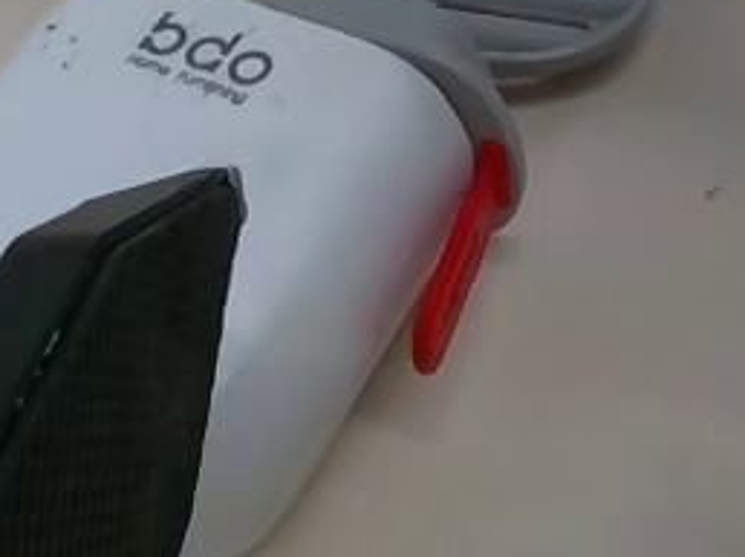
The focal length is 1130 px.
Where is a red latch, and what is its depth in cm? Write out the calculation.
Pixel: (480, 215)
Edges: (418, 372), (502, 150)
Size in the image = sqrt((502 - 418)^2 + (372 - 150)^2) = 237 px
True size: about 3.1 cm
Depth = focal length * true size / size in the image = 1130 * 3.1 / 237 = 14.8 cm
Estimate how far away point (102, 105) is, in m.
0.143
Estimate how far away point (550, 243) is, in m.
0.161
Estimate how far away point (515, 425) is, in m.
0.143
